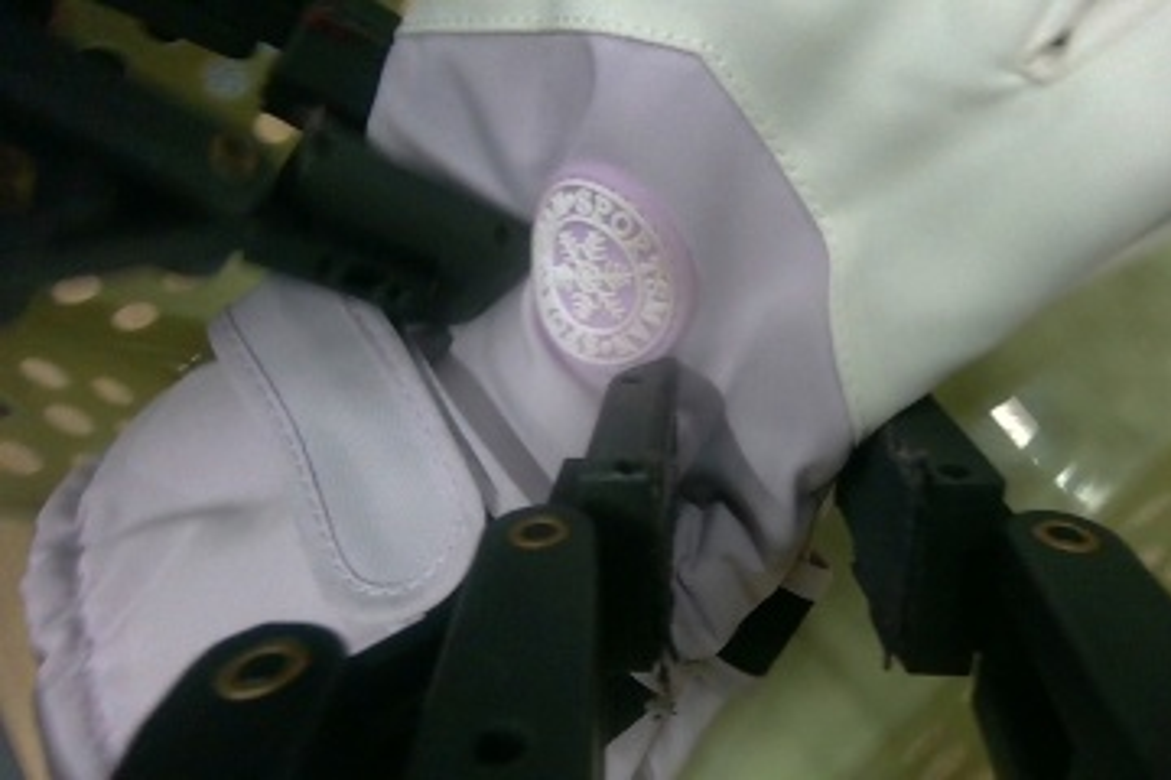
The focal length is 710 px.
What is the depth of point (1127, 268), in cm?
16.0
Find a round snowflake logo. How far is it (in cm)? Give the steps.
Position in the image: (606, 274)
Edges: (578, 181), (624, 363)
Size in the image = sqrt((624 - 578)^2 + (363 - 181)^2) = 188 px
Real size ≈ 2.3 cm
Depth = focal length * real size / size in the image = 710 * 2.3 / 188 = 8.7 cm
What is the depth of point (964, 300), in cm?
7.7
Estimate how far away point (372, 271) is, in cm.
9.1
